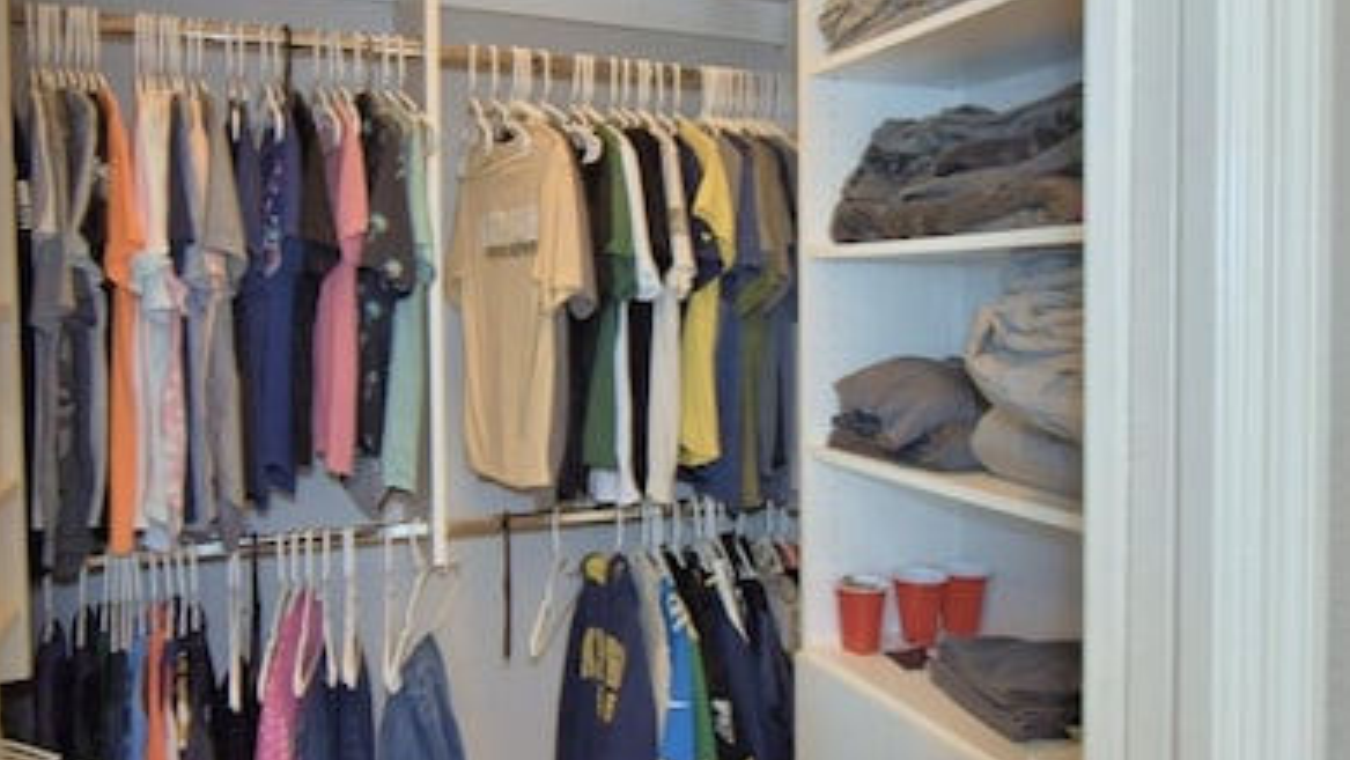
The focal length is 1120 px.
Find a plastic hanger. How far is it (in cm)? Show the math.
Position in the image: (279, 612)
Edge pixels: (262, 702), (293, 536)
Apparent size = √((293 − 262)² + (702 − 536)²) = 169 px
True size ≈ 34.7 cm
Depth = focal length × true size ÷ apparent size = 1120 × 34.7 ÷ 169 = 230.0 cm
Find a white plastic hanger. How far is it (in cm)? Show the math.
Position in the image: (414, 612)
Edge pixels: (390, 688), (439, 563)
Apparent size = √((439 − 390)² + (688 − 563)²) = 134 px
True size ≈ 27.7 cm
Depth = focal length × true size ÷ apparent size = 1120 × 27.7 ÷ 134 = 231.5 cm
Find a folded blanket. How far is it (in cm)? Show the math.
Position in the image: (966, 171)
Edge pixels: (831, 213), (1081, 144)
Apparent size = √((1081 − 831)² + (213 − 144)²) = 259 px
True size ≈ 43.4 cm
Depth = focal length × true size ÷ apparent size = 1120 × 43.4 ÷ 259 = 187.7 cm
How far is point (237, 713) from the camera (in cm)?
212.3
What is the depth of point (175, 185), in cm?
201.0
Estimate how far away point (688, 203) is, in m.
2.232
